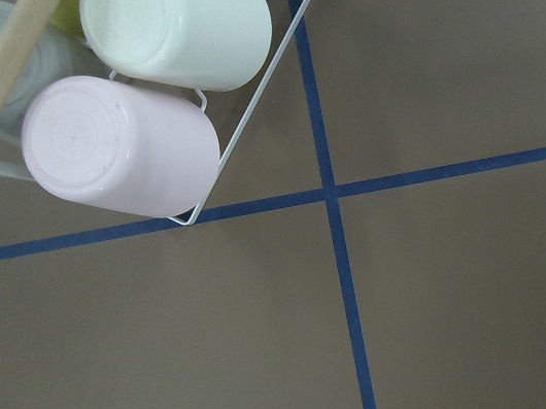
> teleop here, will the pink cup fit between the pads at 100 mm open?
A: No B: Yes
B
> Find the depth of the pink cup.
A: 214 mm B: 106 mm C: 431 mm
A
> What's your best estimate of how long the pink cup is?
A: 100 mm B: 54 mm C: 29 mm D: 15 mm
A
